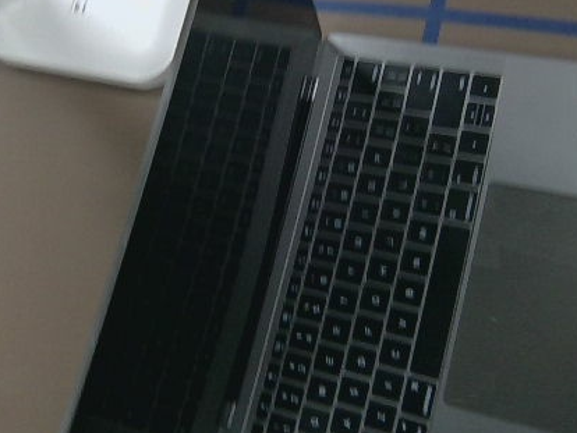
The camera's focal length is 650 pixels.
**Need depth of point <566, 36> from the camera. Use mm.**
Approximately 387 millimeters.

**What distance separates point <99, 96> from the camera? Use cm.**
About 45.1 centimeters from the camera.

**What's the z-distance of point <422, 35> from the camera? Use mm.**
I'd say 406 millimeters.

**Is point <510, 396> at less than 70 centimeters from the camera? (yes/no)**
Yes

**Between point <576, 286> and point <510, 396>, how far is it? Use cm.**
Roughly 7.1 centimeters in a straight line.

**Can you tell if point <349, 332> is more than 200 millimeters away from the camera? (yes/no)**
Yes

